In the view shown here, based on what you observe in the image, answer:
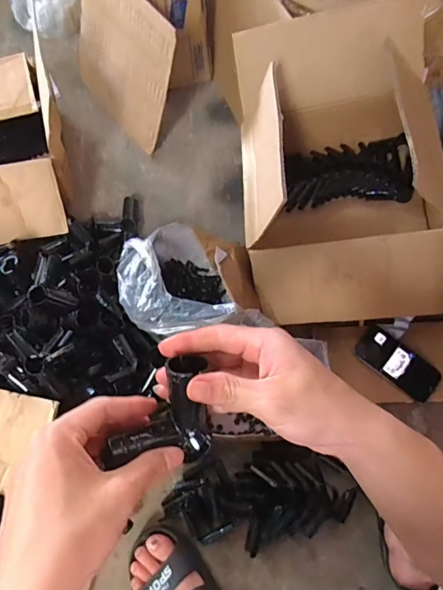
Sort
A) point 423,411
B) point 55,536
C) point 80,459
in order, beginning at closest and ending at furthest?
1. point 55,536
2. point 80,459
3. point 423,411

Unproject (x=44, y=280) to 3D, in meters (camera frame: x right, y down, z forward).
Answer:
(-0.287, -0.022, 0.702)

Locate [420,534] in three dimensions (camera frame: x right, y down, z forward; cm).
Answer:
(14.4, 17.4, 30.6)

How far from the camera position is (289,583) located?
0.635m

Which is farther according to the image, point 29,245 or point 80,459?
point 29,245

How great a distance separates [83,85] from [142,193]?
0.344m

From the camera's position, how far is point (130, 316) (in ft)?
2.247

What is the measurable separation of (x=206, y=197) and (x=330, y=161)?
0.852ft

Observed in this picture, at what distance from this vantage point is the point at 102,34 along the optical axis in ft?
3.052

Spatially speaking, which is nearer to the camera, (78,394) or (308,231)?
(78,394)

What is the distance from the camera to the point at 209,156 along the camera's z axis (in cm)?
96.1

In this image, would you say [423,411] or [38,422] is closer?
[38,422]

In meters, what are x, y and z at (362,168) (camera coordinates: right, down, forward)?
(0.270, -0.242, 0.838)

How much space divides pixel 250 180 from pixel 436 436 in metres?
0.533

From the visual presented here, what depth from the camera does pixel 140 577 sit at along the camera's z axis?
2.035ft

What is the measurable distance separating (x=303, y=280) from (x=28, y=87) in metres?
0.673

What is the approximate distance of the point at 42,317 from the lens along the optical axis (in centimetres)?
68.6

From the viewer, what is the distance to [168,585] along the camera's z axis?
59.8 centimetres

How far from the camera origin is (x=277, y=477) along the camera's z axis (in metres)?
0.644

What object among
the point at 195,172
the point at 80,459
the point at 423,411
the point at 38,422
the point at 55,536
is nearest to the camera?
the point at 55,536

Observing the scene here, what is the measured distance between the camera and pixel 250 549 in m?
0.647

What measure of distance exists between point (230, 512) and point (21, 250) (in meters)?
0.600

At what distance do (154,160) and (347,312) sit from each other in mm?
540
